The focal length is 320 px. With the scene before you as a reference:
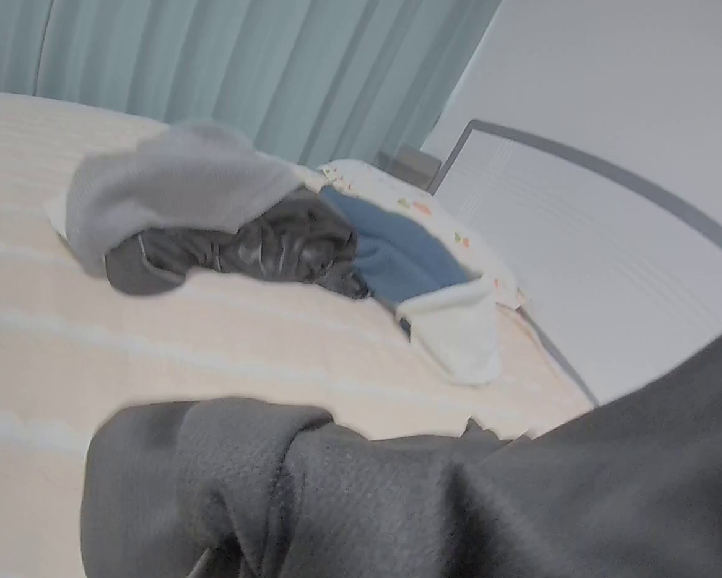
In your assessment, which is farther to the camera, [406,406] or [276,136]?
[276,136]

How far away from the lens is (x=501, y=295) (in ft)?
2.544

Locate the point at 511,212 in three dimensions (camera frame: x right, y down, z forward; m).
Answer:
(0.441, -0.227, 0.940)

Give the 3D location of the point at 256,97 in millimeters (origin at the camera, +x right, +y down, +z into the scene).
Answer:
(-379, -804, 1205)

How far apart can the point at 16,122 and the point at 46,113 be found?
0.594ft

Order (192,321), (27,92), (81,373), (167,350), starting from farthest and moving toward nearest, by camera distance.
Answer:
(27,92), (192,321), (167,350), (81,373)

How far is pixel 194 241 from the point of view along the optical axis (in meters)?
0.247

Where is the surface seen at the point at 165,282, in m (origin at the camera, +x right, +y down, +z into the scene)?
(-0.149, -0.009, 0.219)

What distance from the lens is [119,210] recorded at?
0.182 meters

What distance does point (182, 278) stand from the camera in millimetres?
243

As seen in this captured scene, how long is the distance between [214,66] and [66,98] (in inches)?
25.42

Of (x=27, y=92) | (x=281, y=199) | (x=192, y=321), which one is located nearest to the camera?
(x=192, y=321)

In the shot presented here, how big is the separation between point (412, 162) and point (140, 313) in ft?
4.576

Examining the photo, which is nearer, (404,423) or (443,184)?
(404,423)

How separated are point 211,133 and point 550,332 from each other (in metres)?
0.774

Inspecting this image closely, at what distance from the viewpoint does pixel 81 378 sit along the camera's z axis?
126 millimetres

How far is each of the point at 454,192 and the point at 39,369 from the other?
1.251 m

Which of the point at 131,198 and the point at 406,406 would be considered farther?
the point at 406,406

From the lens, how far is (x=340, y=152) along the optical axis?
4.946 feet

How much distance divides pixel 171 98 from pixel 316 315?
1.315 m

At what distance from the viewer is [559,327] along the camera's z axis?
2.346ft

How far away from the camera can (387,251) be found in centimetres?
38.2

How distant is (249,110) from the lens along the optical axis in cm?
122.1
